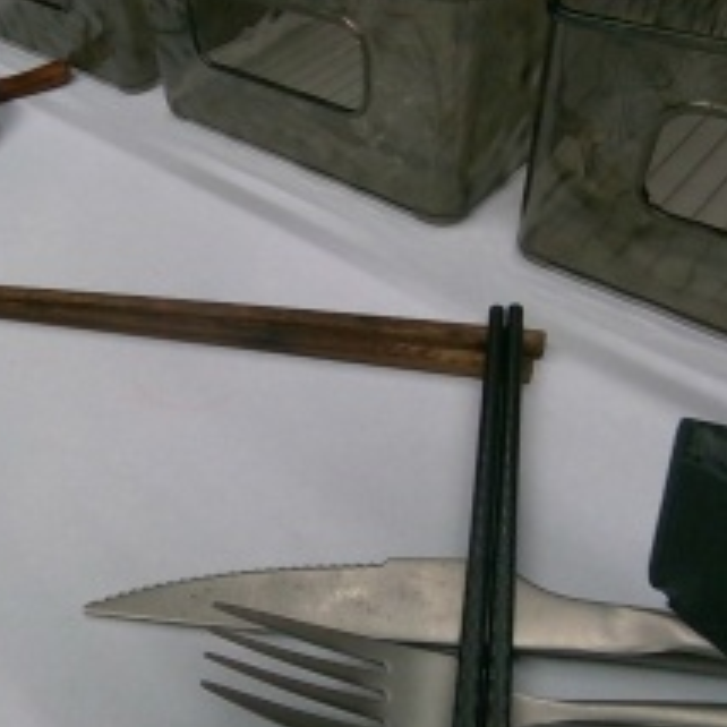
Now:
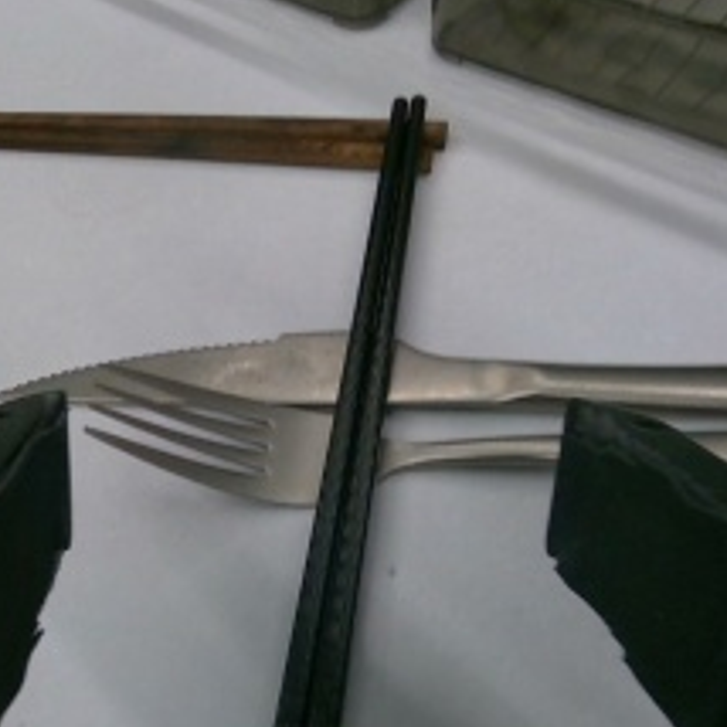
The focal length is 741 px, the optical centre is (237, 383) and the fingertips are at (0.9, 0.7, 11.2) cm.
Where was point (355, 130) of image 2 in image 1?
[450, 335]
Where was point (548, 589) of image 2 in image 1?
out of view
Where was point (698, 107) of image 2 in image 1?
out of view
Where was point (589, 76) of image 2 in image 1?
[682, 290]
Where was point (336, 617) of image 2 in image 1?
out of view
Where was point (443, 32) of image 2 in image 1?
[528, 235]
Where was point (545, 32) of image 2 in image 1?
[629, 241]
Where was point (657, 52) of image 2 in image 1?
out of view
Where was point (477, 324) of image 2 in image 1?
[598, 557]
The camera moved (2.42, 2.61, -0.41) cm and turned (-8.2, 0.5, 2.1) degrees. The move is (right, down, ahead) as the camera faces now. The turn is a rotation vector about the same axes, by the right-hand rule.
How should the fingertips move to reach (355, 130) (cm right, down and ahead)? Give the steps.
In image 1: (450, 335)
Lens distortion: small
Without the rotation = (450, 335) rotated by (8.2, -0.5, -2.1) degrees = (443, 219)
Parallax in y = 219 − 130 = 89 px
Pixels from centre = 219 − 383 = -164 px
Depth = (focal length × move down − pixels from centre × move ahead) / parallax = (741 × 2.61 − (-164) × (-0.41)) / 89 = (1934.01 − 67.24) / 89 = 1866.77 / 89 = 21.0 cm
Right of the camera = (x − centre x) × depth / focal length = (355 − 237) × 21.0 / 741 = 3.3 cm
Down from the camera = (y − centre y) × depth / focal length = (130 − 383) × 21.0 / 741 = -7.2 cm
Offset = (right, down, depth) − fingertips = (3.3, -7.2, 21.0) − (0.9, 0.7, 11.2) = (2.4, -7.9, 9.8) cm
Between the fingers? no
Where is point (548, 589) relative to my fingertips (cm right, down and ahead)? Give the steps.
In image 1: out of view, so can't triangulate
Depth ≈ 13.9 cm
Right of the camera = (x − centre x) × depth / focal length = (548 − 237) × 13.9 / 741 = 5.8 cm
Down from the camera = (y − centre y) × depth / focal length = (589 − 383) × 13.9 / 741 = 3.9 cm
Offset = (right, down, depth) − fingertips = (5.8, 3.9, 13.9) − (0.9, 0.7, 11.2) = (4.9, 3.2, 2.7) cm
Between the fingers? no
